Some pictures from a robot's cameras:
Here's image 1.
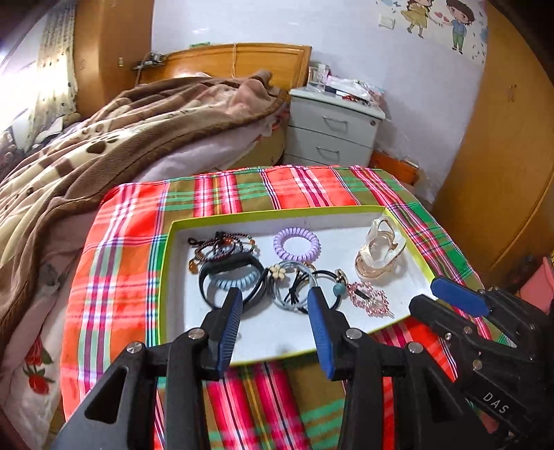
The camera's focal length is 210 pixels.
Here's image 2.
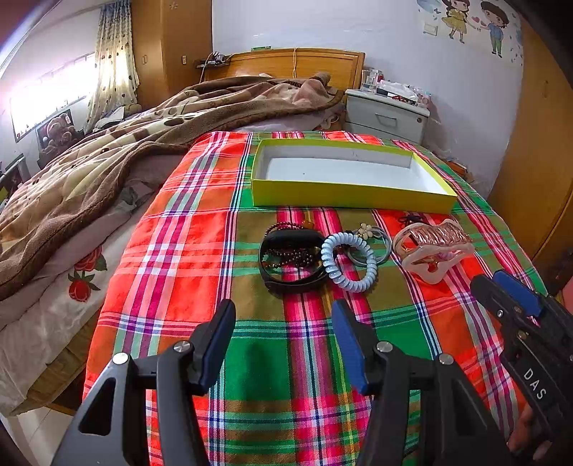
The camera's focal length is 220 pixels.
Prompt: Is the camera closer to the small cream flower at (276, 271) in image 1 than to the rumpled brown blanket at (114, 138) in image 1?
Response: yes

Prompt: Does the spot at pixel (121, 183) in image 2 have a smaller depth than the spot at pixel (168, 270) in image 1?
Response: no

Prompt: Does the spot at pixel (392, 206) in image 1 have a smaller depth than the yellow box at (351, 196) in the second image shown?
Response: no

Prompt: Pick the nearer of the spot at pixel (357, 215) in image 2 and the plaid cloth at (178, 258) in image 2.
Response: the plaid cloth at (178, 258) in image 2

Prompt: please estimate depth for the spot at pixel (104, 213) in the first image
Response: 10.1 in

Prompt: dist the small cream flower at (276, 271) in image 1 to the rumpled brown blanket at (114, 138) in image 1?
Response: 28.9 in

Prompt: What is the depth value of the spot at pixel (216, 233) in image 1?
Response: 9.2 in

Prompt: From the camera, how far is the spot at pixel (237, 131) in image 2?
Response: 22.0 in

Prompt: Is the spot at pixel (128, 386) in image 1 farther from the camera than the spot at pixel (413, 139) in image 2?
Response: no

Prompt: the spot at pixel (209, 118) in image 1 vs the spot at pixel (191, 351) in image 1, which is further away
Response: the spot at pixel (209, 118) in image 1

